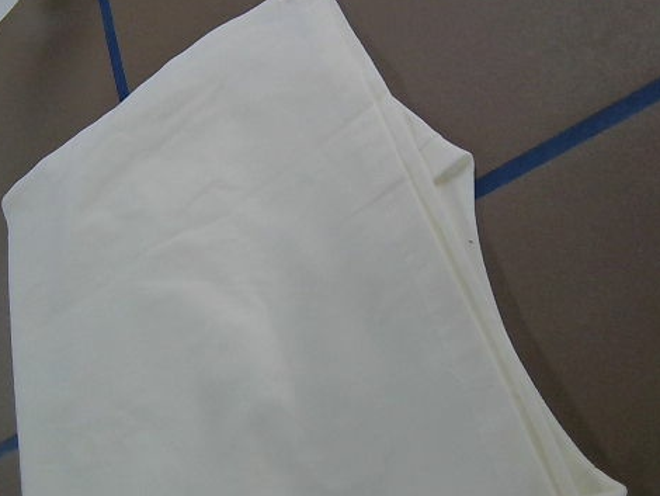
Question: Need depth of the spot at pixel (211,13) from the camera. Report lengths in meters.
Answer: 0.464 meters

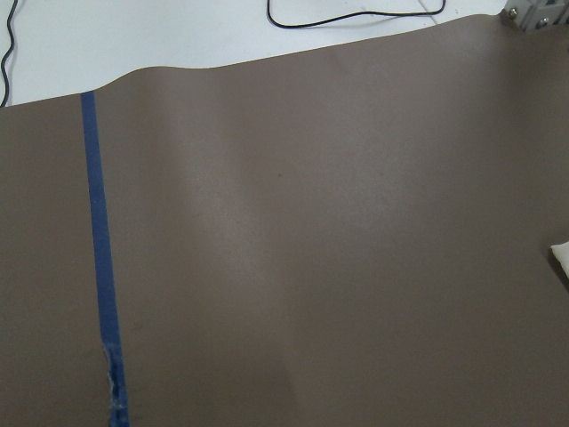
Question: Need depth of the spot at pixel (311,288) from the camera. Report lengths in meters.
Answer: 0.246 meters

